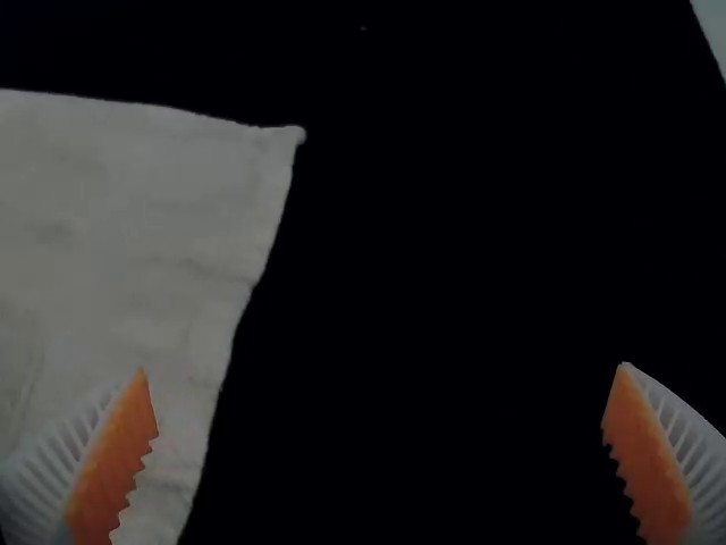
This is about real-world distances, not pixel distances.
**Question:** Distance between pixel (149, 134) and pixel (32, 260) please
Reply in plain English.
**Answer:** Roughly 9.0 centimetres in a straight line.

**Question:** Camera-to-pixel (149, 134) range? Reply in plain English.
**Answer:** 29.7 centimetres, roughly.

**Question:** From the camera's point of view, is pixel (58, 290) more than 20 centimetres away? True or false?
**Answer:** true

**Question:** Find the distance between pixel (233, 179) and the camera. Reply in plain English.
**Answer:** It's 28.5 centimetres away.

